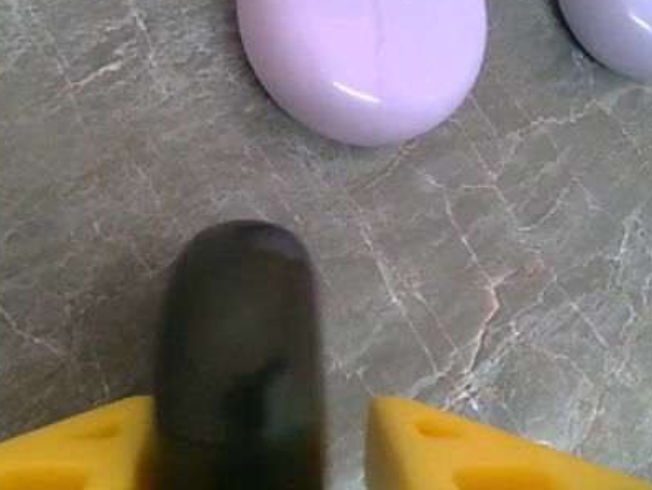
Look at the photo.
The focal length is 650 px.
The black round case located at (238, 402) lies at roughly 0.07m from the camera.
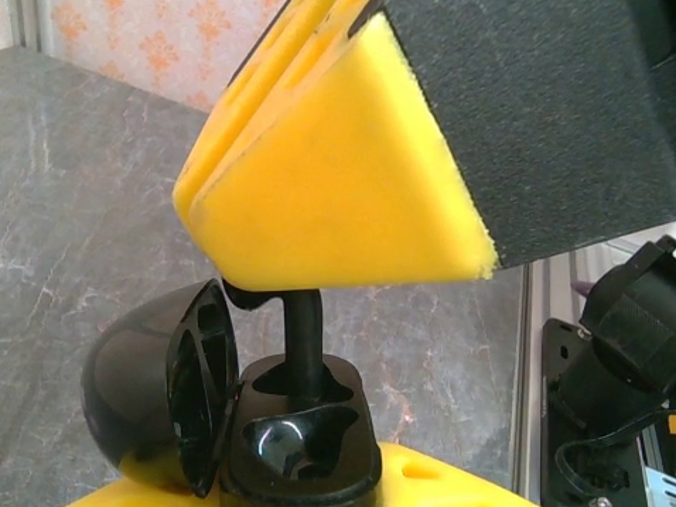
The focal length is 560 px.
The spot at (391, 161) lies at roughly 0.07m from the camera.
